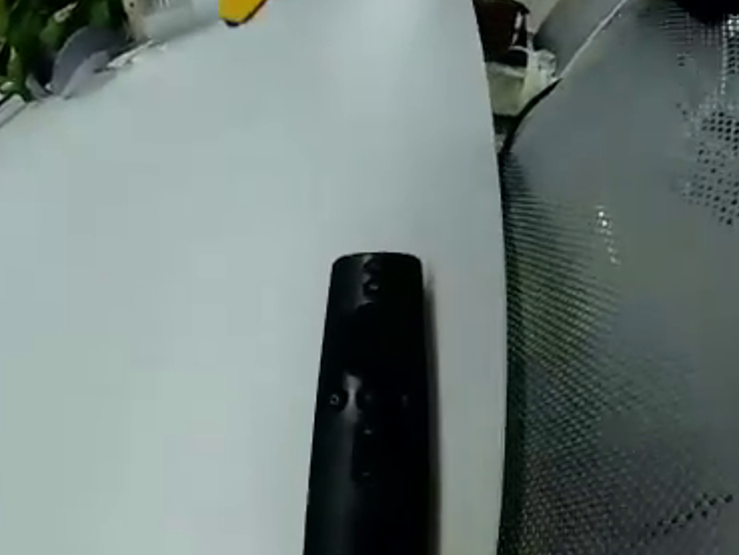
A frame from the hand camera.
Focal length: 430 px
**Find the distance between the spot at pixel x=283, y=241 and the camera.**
19.7 cm.

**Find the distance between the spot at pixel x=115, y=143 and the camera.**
28.9 cm.

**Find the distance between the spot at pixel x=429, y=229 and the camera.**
20.1 cm.

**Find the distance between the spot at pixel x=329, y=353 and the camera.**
13.5 cm.

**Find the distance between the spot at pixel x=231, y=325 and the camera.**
16.6 cm.

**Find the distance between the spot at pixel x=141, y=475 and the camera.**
12.5 cm.

